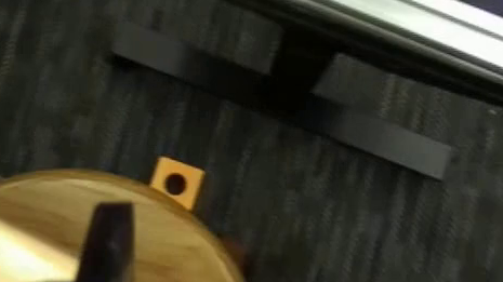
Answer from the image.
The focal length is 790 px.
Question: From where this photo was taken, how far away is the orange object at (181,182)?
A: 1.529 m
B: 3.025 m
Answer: A

